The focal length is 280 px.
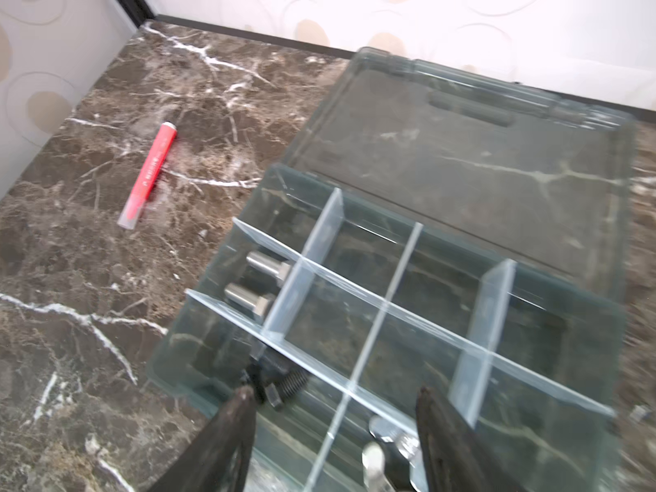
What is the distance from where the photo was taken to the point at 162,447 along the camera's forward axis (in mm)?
246

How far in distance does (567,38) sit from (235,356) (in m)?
0.453

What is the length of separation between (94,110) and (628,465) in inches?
26.40

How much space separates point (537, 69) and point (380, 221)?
0.895 ft

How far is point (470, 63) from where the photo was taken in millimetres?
341

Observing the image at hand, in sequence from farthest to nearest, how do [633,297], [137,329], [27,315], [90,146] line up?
[90,146]
[27,315]
[137,329]
[633,297]

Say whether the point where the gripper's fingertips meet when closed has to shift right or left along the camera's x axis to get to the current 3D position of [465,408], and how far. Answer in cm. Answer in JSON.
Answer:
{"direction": "right", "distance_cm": 8.7}

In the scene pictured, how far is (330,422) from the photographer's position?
0.227 meters

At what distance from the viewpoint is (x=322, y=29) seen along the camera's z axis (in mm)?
390

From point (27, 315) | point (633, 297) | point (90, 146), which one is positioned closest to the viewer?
point (633, 297)

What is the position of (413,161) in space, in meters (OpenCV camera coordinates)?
(0.093, -0.086, 0.297)

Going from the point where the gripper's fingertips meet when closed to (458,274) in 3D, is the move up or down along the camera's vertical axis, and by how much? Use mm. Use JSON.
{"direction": "up", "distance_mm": 26}

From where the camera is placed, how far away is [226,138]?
0.349 metres

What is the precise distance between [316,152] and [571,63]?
29.9cm

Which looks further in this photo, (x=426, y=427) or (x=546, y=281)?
(x=546, y=281)

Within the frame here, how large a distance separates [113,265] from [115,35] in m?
0.415

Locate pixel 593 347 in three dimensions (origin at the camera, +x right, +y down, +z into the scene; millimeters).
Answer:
(188, 68, 190)

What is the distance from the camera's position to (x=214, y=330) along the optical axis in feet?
0.882

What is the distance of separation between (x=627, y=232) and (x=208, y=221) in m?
0.404

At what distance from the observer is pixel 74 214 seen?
34.6 cm

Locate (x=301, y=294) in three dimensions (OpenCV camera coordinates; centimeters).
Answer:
(-2.3, 4.1, 25.0)

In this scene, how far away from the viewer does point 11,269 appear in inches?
13.13

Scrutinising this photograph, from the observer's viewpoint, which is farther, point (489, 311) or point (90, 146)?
point (90, 146)

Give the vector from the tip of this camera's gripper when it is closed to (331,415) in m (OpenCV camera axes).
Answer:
(0.002, 0.081, 0.133)

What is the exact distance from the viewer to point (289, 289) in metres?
0.215

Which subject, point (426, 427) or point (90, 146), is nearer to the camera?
point (426, 427)

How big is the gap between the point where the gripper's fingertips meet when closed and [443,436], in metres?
0.037
